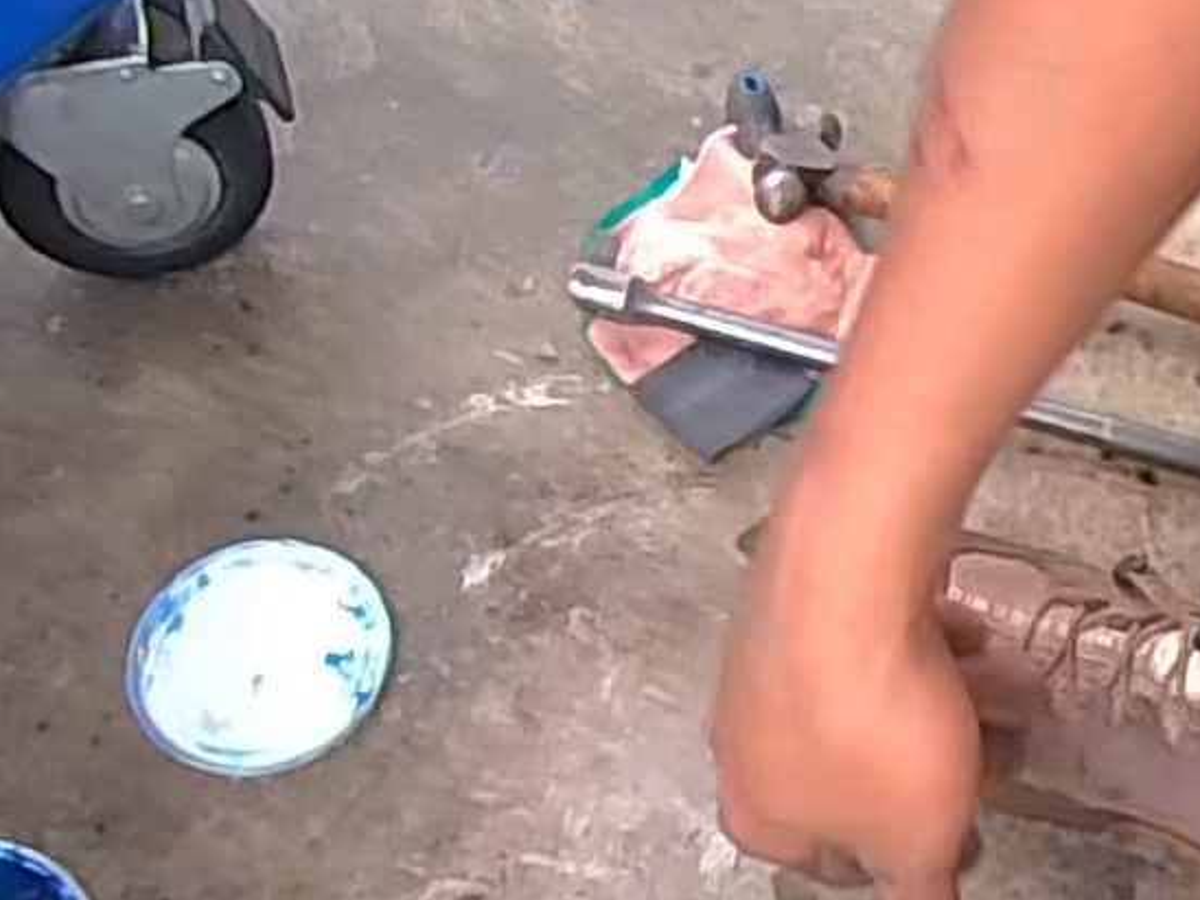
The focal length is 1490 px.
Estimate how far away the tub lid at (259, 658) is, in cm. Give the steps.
Opposite edges: (125, 660), (394, 658)
Real size ~ 11.1 cm
Size in the image = sqrt((394 - 125)**2 + (660 - 658)**2) = 269 px
Distance from the camera = focal length * real size / size in the image = 1490 * 11.1 / 269 = 61.5 cm
